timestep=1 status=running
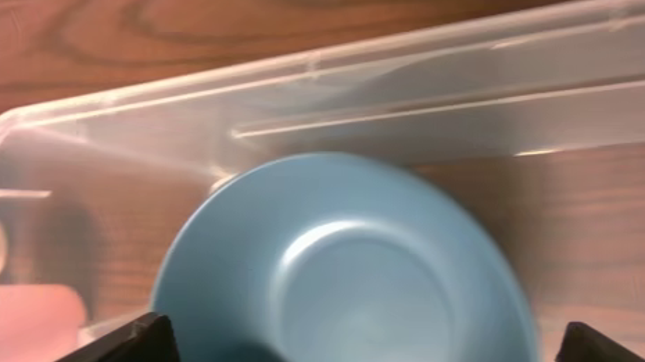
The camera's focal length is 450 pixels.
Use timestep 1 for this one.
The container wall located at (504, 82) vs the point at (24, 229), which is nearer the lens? the container wall located at (504, 82)
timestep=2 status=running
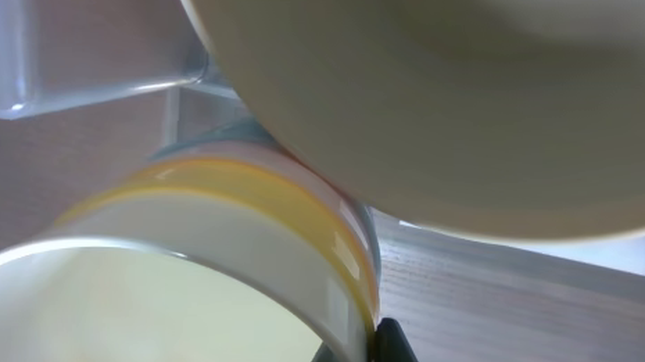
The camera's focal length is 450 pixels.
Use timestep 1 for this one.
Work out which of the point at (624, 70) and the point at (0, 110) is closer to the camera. the point at (624, 70)
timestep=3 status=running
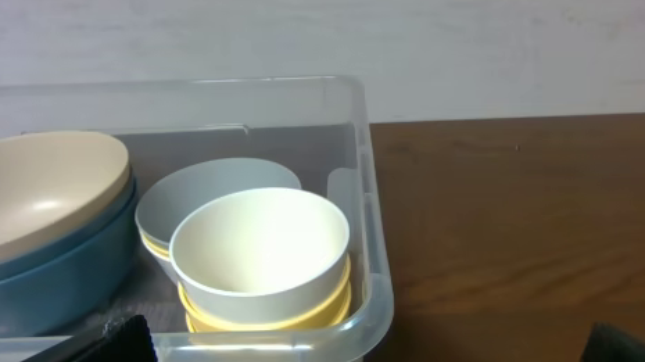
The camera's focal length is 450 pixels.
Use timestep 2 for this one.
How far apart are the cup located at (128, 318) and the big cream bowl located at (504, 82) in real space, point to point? 14.5 cm
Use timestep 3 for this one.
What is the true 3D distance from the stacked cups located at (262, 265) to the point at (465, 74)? 45.1 cm
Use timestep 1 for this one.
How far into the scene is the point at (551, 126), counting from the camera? 17.9 cm
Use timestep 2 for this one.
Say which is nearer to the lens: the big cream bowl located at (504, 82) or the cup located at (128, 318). the cup
